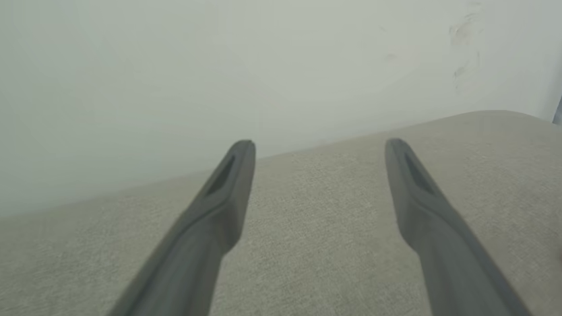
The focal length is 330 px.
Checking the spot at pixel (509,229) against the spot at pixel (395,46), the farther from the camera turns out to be the spot at pixel (395,46).
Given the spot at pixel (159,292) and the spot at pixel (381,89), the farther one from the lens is the spot at pixel (381,89).
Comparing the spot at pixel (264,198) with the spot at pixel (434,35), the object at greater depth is the spot at pixel (434,35).
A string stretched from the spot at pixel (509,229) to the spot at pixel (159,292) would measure 302mm.
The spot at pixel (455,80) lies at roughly 680mm from the camera.
